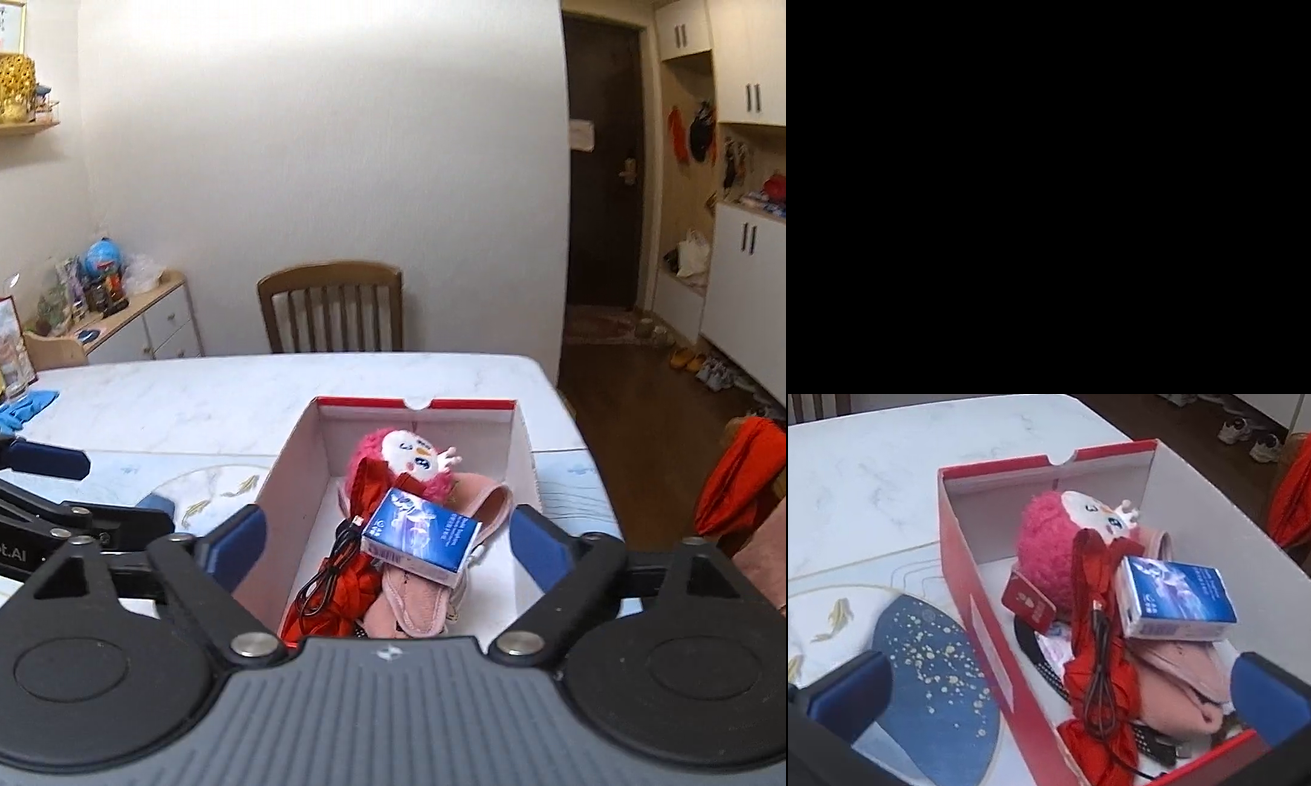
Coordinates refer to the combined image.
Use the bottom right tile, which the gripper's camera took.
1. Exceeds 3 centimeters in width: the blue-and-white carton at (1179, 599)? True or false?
True
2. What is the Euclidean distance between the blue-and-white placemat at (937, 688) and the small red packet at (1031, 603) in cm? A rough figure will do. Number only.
10
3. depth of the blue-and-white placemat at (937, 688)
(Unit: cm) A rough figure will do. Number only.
37
